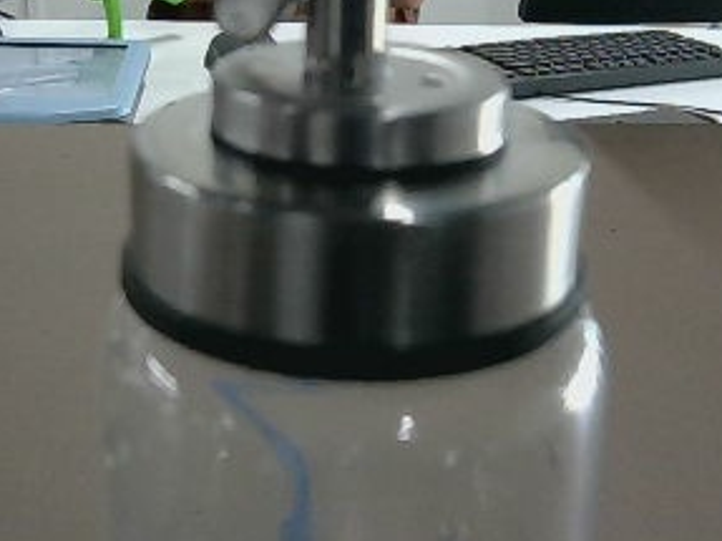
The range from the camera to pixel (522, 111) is 5.2 in.
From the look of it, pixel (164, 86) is 42.6 in from the camera.
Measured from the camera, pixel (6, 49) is 41.5 in away.
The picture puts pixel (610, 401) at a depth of 16.0 in.
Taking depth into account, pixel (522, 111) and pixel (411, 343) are 1.4 in apart.
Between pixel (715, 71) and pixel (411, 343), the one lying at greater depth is pixel (715, 71).
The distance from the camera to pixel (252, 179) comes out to 4.5 in.
